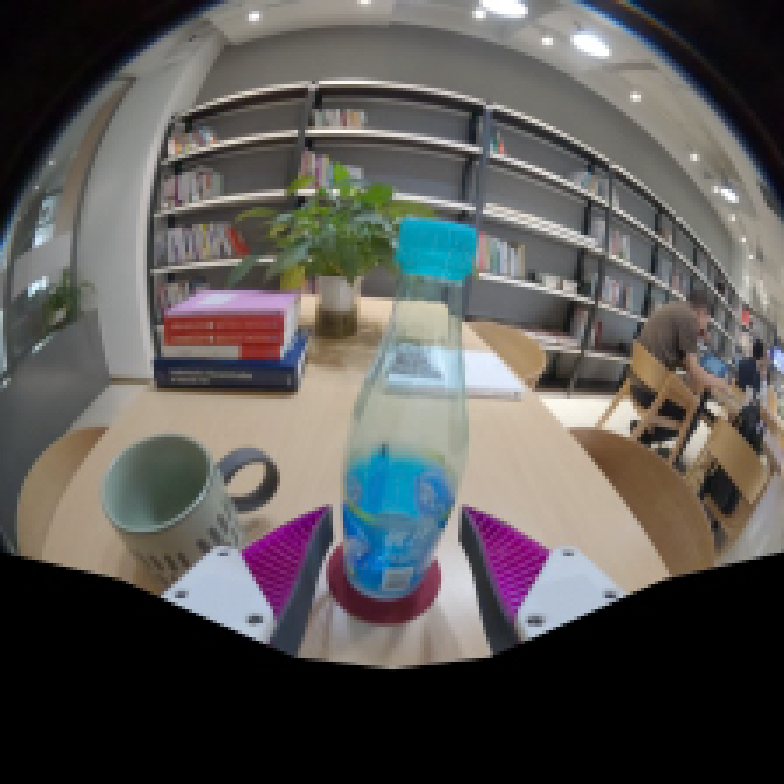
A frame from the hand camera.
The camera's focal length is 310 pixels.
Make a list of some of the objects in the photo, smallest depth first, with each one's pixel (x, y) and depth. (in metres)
1. open white notebook: [421, 372], 0.116 m
2. clear plastic bottle: [407, 449], 0.123 m
3. dark red round coaster: [344, 593], 0.182 m
4. green ceramic mug: [166, 498], 0.190 m
5. book: [229, 309], 0.376 m
6. book: [169, 372], 0.379 m
7. book: [229, 337], 0.384 m
8. book: [232, 351], 0.392 m
9. green potted plant: [337, 236], 0.452 m
10. wooden chair: [526, 358], 0.842 m

